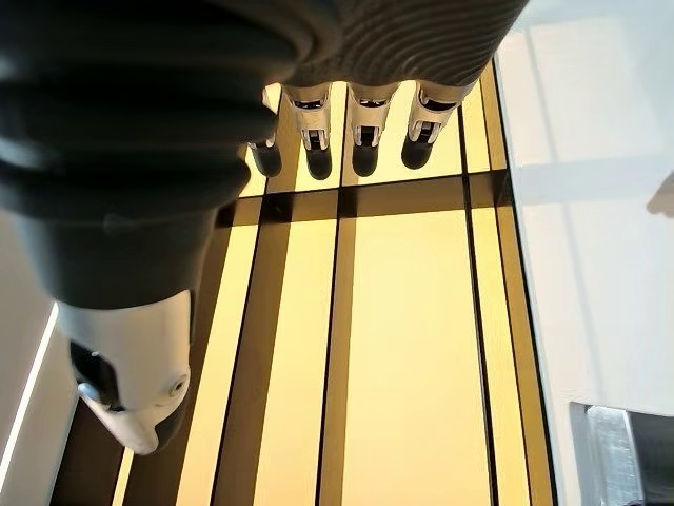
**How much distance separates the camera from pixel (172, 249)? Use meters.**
0.071 m

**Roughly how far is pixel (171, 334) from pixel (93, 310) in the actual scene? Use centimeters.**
1.6 cm

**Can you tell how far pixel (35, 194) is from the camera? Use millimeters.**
59 mm

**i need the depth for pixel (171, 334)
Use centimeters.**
7.7 cm

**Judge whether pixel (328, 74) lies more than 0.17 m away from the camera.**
No

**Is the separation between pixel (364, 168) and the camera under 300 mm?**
Yes

